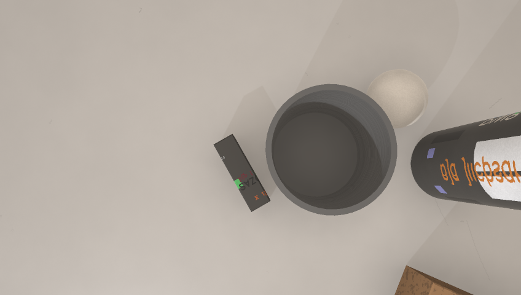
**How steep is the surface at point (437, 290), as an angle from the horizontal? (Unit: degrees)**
0

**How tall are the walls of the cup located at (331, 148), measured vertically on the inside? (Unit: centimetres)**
5.9

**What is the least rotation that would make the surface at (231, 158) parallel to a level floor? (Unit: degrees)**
0

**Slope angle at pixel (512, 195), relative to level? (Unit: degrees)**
90

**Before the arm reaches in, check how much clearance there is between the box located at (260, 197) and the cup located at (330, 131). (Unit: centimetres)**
1.0

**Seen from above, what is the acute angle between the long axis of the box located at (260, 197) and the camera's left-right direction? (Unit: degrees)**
60

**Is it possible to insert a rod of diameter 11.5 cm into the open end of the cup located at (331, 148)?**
nope

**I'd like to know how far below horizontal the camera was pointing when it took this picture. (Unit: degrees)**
86

